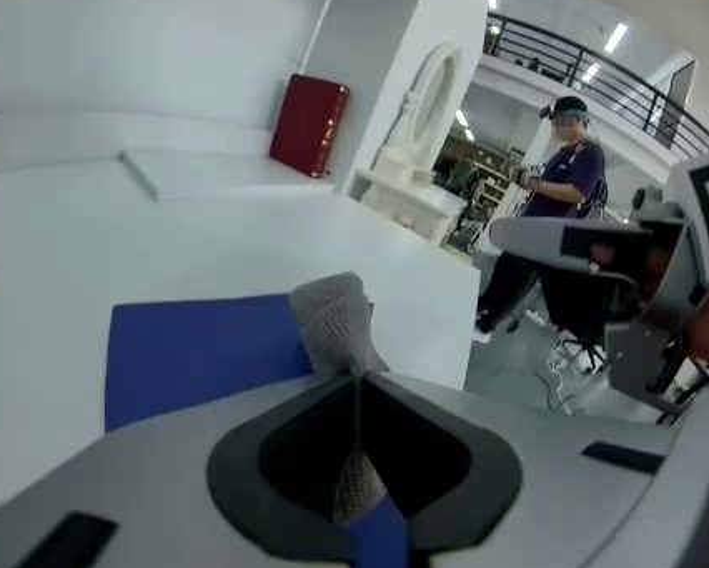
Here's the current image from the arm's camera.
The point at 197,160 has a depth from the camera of 381 millimeters.
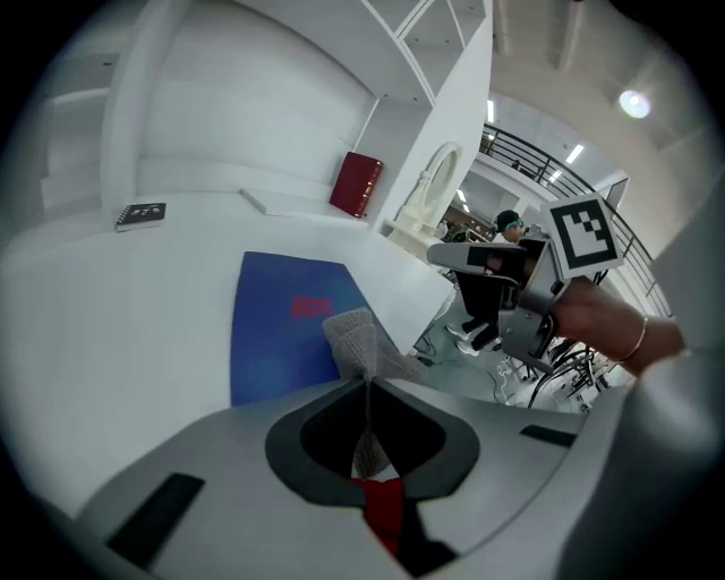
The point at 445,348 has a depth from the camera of 1591 millimeters.
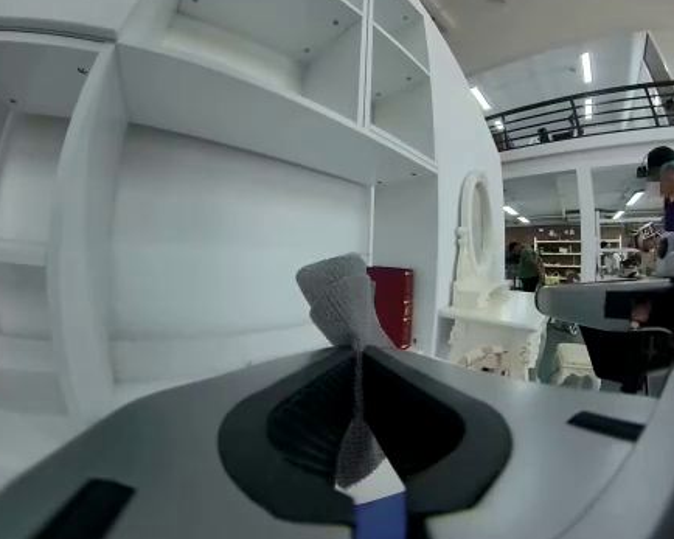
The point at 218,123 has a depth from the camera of 364 millimeters.
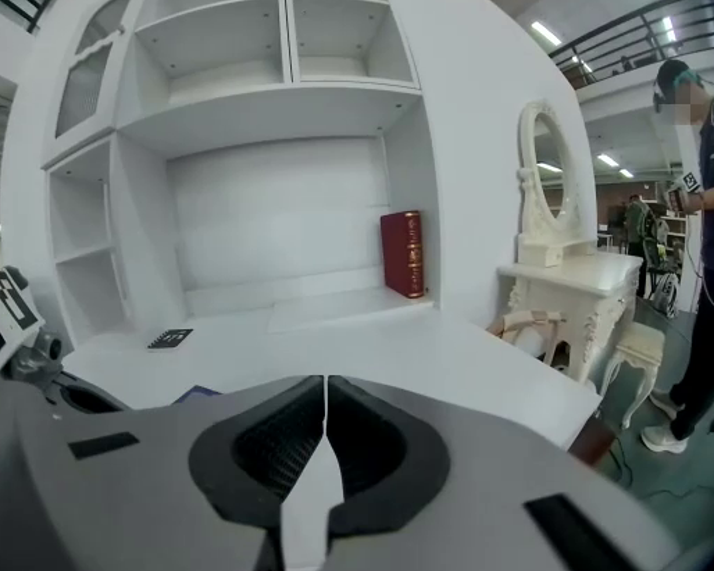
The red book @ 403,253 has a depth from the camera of 552 millimeters.
